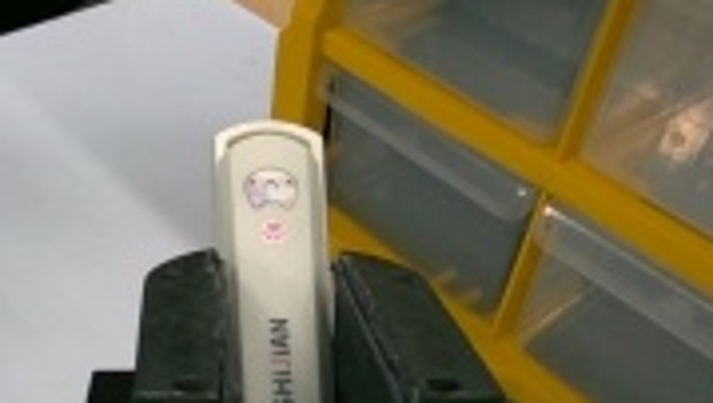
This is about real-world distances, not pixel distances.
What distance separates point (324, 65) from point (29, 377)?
7.50 inches

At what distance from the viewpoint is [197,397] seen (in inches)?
2.90

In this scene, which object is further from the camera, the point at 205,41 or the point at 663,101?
the point at 205,41

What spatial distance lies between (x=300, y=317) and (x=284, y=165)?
0.88 inches

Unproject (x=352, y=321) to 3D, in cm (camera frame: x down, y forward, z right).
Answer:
(1.3, 9.4, -0.1)

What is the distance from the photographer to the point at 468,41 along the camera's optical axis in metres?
0.342

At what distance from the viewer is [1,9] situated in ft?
4.707

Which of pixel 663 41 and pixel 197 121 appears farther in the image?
pixel 197 121

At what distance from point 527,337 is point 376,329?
30.3 centimetres

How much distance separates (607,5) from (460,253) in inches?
5.21

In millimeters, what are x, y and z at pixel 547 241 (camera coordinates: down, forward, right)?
(15, 336, 68)

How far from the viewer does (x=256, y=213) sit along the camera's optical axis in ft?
0.367

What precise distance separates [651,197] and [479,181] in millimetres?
64

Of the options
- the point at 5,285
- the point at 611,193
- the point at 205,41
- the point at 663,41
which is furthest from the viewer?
the point at 205,41

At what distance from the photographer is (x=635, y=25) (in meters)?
0.293

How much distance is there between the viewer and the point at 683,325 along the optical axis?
308 mm

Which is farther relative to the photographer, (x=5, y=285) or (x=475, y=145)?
(x=5, y=285)

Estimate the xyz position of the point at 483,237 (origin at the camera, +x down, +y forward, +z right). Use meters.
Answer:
(0.016, 0.377, 0.051)

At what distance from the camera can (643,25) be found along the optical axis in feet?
0.957

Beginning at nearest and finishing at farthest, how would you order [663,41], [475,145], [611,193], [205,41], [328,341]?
[328,341] < [663,41] < [611,193] < [475,145] < [205,41]

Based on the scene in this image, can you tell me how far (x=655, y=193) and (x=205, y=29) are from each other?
398 millimetres

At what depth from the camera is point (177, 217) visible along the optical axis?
1.513ft

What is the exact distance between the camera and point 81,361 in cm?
37.4
